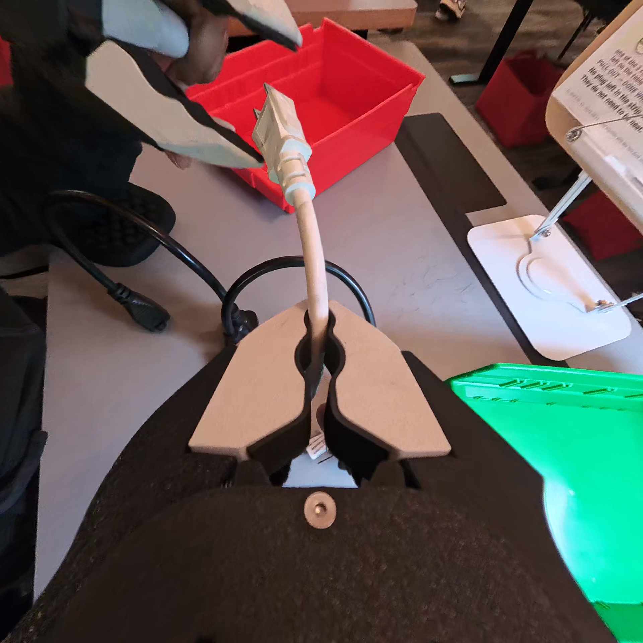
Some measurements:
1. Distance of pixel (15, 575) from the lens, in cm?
around 27.1 centimetres
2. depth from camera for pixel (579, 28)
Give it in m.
around 2.043 metres
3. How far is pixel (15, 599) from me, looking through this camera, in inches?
around 11.1 inches
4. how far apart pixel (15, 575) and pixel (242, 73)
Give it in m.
around 0.675 metres
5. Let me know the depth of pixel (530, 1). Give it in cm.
around 161.0 centimetres
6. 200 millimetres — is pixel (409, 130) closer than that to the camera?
no
